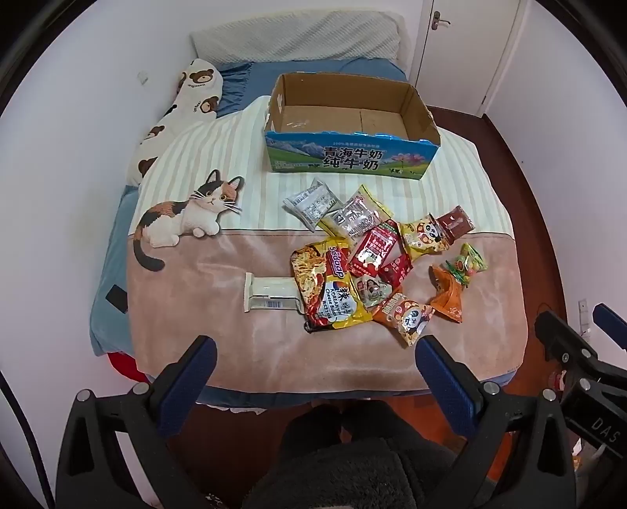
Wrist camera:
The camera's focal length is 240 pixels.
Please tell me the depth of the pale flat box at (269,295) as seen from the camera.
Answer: about 42.1cm
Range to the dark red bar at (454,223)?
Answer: about 45.9cm
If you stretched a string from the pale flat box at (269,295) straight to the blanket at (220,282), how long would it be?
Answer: about 9.8cm
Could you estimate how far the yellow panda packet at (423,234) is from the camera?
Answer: about 43.4cm
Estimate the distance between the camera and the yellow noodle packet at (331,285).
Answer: about 41.3cm
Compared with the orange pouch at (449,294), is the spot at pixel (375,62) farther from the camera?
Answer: yep
